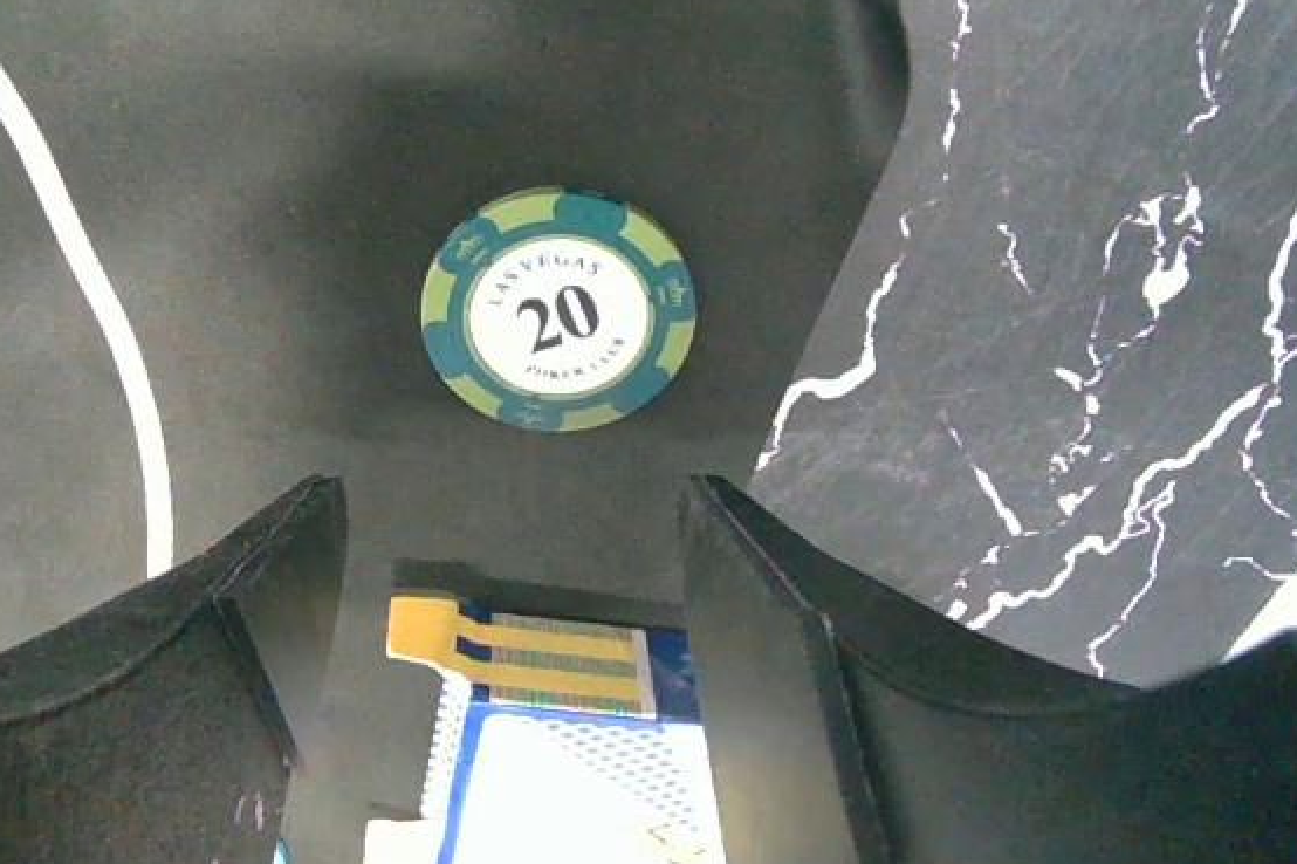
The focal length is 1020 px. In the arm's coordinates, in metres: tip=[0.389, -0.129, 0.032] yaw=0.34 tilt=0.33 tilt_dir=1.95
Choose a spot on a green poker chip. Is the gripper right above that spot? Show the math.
Green poker chip: at (560, 291)
Where the gripper would land: (512, 435)
Gap right in the picture ~ 0.007 m
Gap up in the picture ~ 0.026 m
Picture right, in the arm's axes = (cos(yaw), sin(yaw)) = (cos(0.34), sin(0.34)) = (0.943, 0.333)
Picture up, in the arm's axes = (-sin(yaw), cos(yaw)) = (-0.333, 0.943)
Move = gap right * picture right + gap up * picture up = 0.007 * (0.943, 0.333) + 0.026 * (-0.333, 0.943) = (-0.002, 0.027) m
Goal = tip + move = (0.389, -0.129) + (-0.002, 0.027) = (0.387, -0.102) m
Distance to move = sqrt((-0.002)**2 + 0.027**2) = 0.027 m
Lined up (within 0.02 m)? 0.027 >= 0.02, so no
